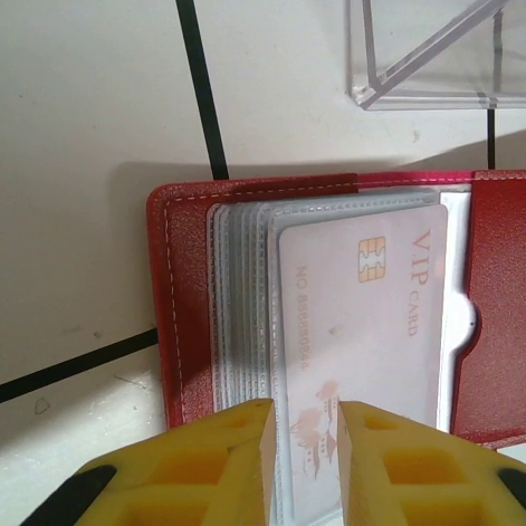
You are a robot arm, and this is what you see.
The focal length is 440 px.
Is the claw currently positioned left of the sleeves at x=238, y=314?
Answer:
No
In the direction the gripper is pointing, would moving 4 centimetres leave the fingertips short of the sleeves at x=238, y=314?
Answer:
No
Considering only vertical motion in the image, which direction moves the gripper toward the sleeves at x=238, y=314?
Answer:
Up
